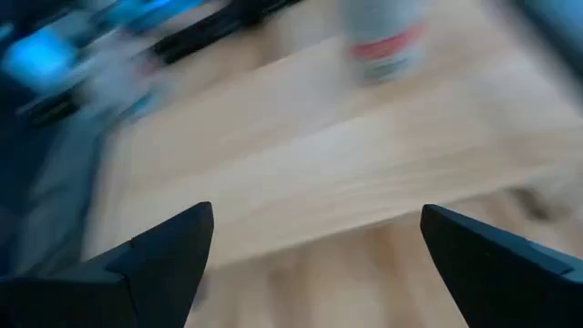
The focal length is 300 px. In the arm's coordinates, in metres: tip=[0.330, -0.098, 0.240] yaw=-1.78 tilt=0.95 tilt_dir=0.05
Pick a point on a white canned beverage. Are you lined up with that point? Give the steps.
White canned beverage: pixel (373, 41)
Going straight down, the gripper lands at: (388, 297)
Offset right in the image ≈ 0.031 m (measured in the arm's xy plane; from this camera angle, the point appears left of the landing spot)
Offset up in the image ≈ 0.163 m
Image right, in the arm's axes = (cos(yaw), sin(yaw)) = (cos(-1.78), sin(-1.78)) = (-0.208, -0.978)
Image up, in the arm's axes = (-sin(yaw), cos(yaw)) = (0.978, -0.208)
Move = offset right × image right + offset up × image up = 0.031 × (-0.208, -0.978) + 0.163 × (0.978, -0.208) = (0.153, -0.064) m
New position = tip + move = (0.330, -0.098) + (0.153, -0.064) = (0.483, -0.162) m
Length of the move = √(0.153² + (-0.064)²) = 0.166 m
Lined up (within 0.02 m)? 0.166 ≥ 0.02, so no
